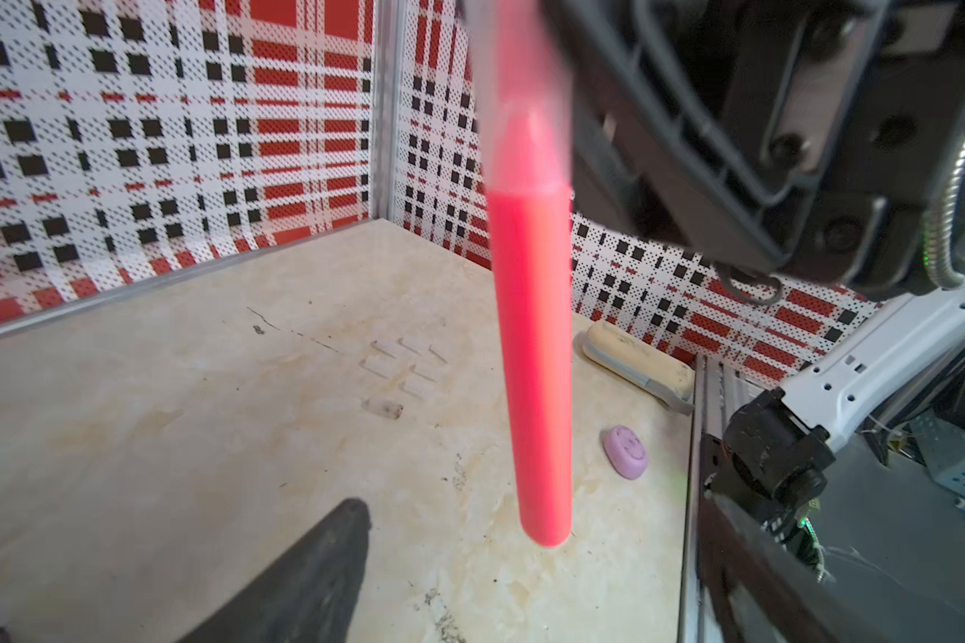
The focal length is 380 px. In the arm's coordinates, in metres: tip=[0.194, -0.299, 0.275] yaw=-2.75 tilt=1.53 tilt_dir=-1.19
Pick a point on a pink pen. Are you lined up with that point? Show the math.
Pink pen: pixel (539, 294)
Where the gripper would land, going straight down: (532, 517)
Offset right in the picture ≈ -0.012 m
Offset up in the picture ≈ 0.002 m
Picture right, in the arm's axes = (cos(yaw), sin(yaw)) = (cos(-2.75), sin(-2.75)) = (-0.924, -0.382)
Picture up, in the arm's axes = (-sin(yaw), cos(yaw)) = (0.382, -0.924)
Move = offset right × picture right + offset up × picture up = -0.012 × (-0.924, -0.382) + 0.002 × (0.382, -0.924) = (0.012, 0.003) m
Goal = tip + move = (0.194, -0.299) + (0.012, 0.003) = (0.206, -0.296) m
Distance to move = √(0.012² + 0.003²) = 0.012 m
Lined up (within 0.02 m)? 0.012 < 0.02, so yes
